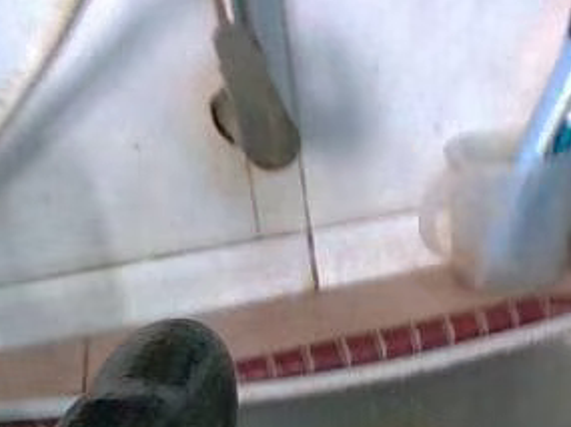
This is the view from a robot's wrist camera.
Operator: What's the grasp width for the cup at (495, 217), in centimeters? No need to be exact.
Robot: 9 centimeters
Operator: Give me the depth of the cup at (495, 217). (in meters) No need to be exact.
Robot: 0.44 meters
